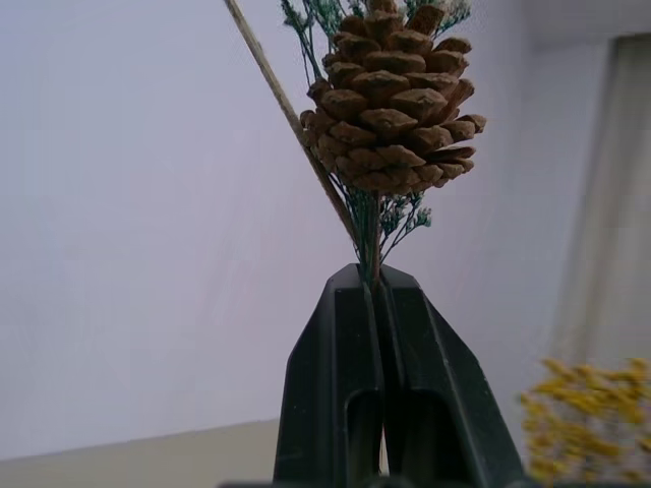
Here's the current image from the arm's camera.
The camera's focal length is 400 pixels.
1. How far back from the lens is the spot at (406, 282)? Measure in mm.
Measured from the camera, the spot at (406, 282) is 86 millimetres away.
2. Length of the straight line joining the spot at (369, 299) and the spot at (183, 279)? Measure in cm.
From the spot at (369, 299) to the spot at (183, 279) it is 59.3 centimetres.
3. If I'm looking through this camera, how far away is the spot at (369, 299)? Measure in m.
Measured from the camera, the spot at (369, 299) is 0.080 metres away.
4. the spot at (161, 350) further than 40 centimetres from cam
Yes
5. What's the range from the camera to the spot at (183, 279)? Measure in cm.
The depth of the spot at (183, 279) is 62.5 centimetres.
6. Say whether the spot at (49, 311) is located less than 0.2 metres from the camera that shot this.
No
